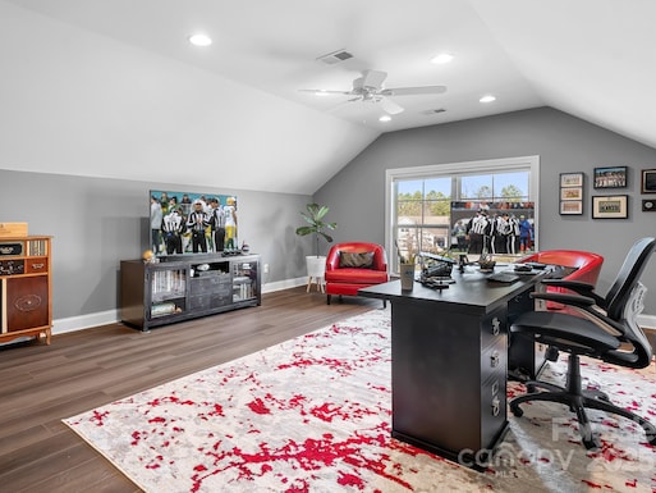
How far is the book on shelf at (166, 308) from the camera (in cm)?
452.7
